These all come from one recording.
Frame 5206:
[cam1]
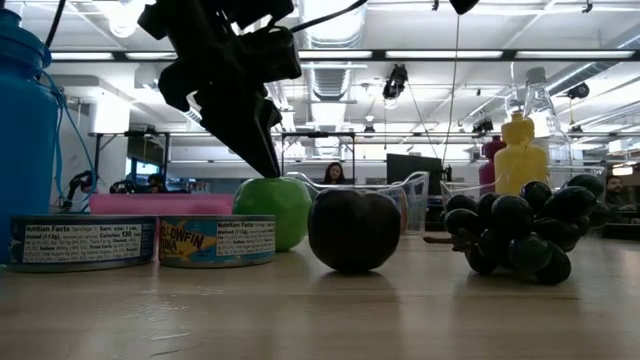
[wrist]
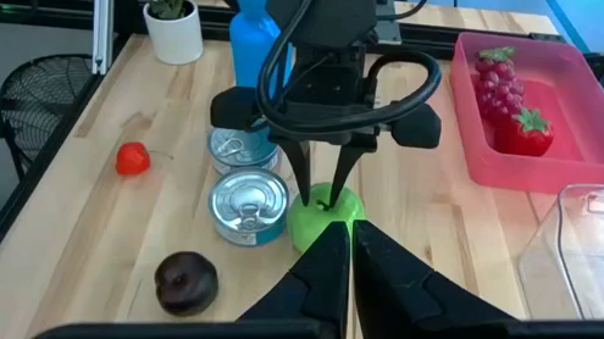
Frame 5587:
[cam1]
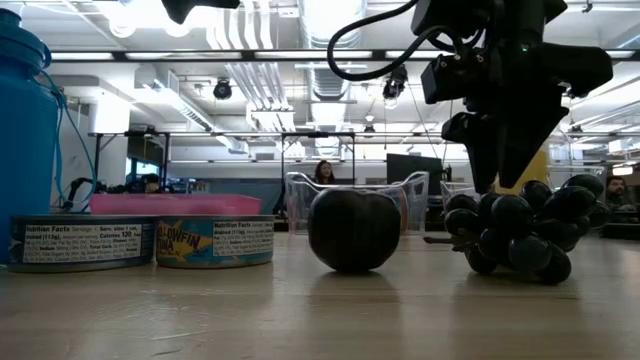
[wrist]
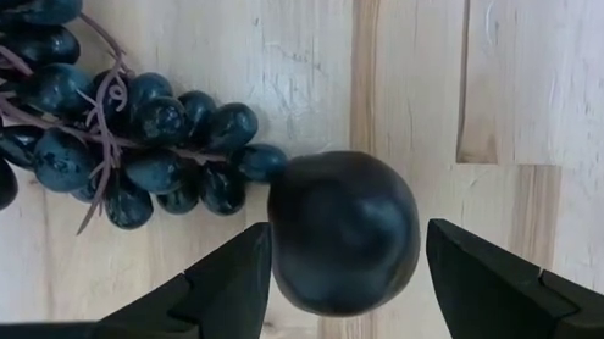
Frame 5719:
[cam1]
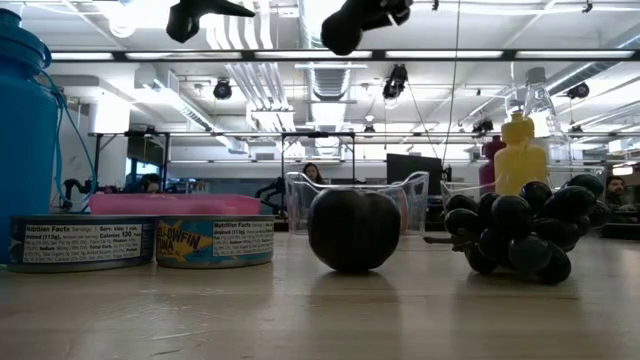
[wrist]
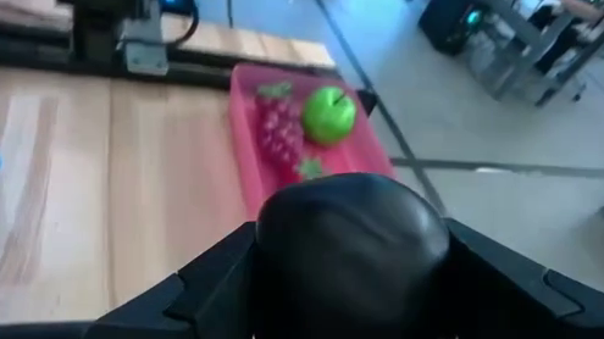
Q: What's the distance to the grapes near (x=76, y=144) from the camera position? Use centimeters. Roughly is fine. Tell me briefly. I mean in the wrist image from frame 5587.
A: Close to 14 cm.
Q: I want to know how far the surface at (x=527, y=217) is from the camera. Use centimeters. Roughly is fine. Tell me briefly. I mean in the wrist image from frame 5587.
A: Looks like 16 cm.
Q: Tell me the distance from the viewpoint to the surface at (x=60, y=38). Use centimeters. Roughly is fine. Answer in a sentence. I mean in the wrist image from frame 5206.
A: That's 210 cm.
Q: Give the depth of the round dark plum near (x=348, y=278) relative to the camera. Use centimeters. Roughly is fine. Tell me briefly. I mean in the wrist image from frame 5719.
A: Around 8 cm.
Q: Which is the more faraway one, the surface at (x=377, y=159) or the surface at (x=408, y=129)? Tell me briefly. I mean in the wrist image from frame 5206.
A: The surface at (x=377, y=159), by depth.
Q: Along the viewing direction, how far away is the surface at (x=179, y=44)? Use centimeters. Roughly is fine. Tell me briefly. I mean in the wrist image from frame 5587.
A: Roughly 16 cm from the viewpoint.
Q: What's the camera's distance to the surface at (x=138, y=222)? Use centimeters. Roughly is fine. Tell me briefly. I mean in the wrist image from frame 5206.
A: Maybe 44 cm.
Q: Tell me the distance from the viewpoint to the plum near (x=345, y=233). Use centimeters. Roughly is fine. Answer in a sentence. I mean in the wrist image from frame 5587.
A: I'd say 12 cm.
